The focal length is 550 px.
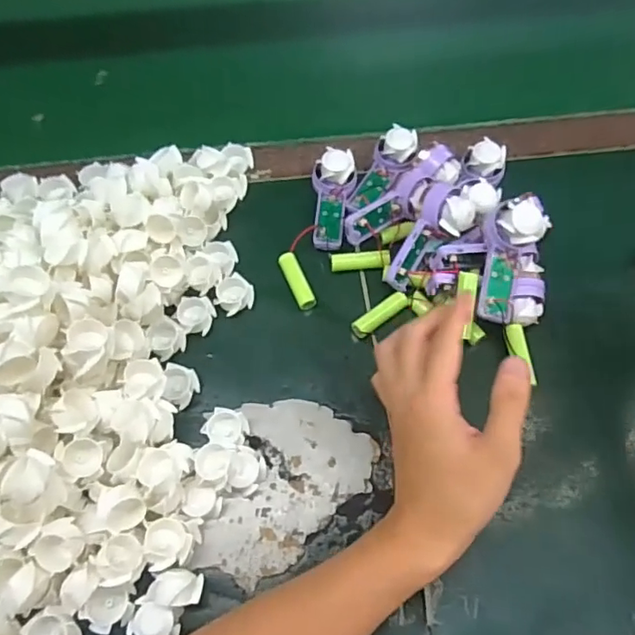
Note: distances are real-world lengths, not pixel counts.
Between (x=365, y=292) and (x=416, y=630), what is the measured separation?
0.247 metres

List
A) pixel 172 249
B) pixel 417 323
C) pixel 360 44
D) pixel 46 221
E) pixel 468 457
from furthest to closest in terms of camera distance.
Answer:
pixel 360 44
pixel 172 249
pixel 46 221
pixel 417 323
pixel 468 457

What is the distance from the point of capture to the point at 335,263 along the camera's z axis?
0.459 m

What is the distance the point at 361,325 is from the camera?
434 mm

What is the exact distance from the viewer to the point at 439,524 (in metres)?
0.313

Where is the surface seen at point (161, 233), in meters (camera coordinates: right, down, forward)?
(-0.120, -0.065, 0.424)

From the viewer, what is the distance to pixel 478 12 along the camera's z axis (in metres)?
0.712

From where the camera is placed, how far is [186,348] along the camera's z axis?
42.9 centimetres

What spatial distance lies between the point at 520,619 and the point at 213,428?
240mm

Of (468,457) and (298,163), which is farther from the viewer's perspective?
(298,163)

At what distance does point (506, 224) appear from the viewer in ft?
1.320

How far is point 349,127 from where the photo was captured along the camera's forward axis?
0.778 metres

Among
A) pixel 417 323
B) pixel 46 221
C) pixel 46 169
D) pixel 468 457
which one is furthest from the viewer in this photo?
pixel 46 169

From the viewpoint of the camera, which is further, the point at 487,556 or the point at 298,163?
the point at 298,163

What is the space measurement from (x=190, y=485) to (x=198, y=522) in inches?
0.98

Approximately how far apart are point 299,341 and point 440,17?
20.49 inches

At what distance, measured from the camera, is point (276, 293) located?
0.452 m

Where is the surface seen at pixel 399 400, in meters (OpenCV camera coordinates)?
(0.051, 0.052, 0.344)

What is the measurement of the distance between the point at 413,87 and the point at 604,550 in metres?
0.611

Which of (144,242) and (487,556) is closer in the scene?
(487,556)

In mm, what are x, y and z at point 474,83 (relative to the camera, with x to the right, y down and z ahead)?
(215, -321, 756)

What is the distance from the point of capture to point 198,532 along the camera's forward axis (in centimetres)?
36.8

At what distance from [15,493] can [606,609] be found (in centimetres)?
37.7
